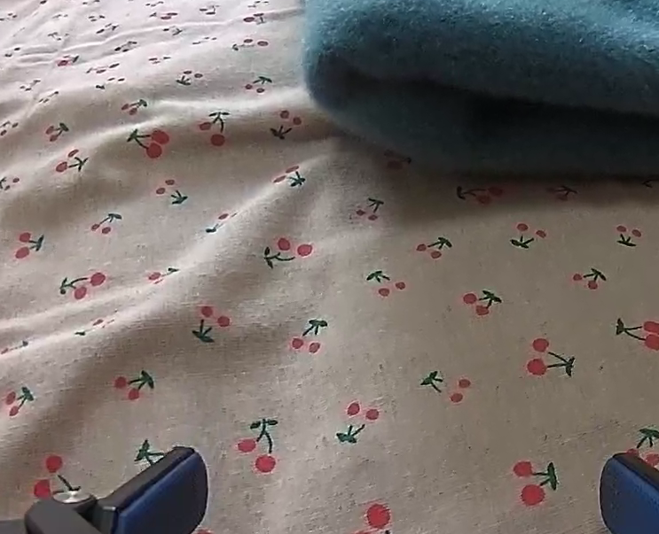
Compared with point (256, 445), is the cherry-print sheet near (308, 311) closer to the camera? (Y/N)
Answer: N
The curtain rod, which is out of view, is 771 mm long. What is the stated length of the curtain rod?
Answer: The curtain rod is stated to be 771 mm long.
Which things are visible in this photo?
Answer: Cherry-print cloth, teal fuzzy fabric, gripper fingers
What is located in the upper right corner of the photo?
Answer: A folded piece of teal fuzzy fabric
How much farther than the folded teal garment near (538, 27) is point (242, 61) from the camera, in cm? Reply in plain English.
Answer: That's about 10.4 cm.
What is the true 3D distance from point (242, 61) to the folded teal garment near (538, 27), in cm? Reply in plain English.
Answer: They're about 15.8 cm apart.
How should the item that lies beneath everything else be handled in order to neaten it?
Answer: Its edges should be drawn gently outward until the wrinkles are smoothed.
